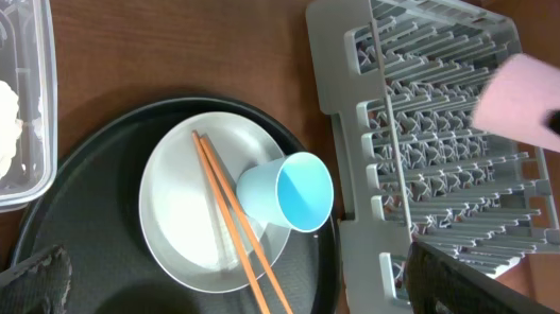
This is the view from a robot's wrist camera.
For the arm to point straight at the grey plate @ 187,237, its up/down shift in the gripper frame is 0.172 m down.
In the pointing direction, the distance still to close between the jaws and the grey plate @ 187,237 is 0.203 m.
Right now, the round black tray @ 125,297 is 0.270 m from the gripper tips.
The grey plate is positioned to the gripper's left.
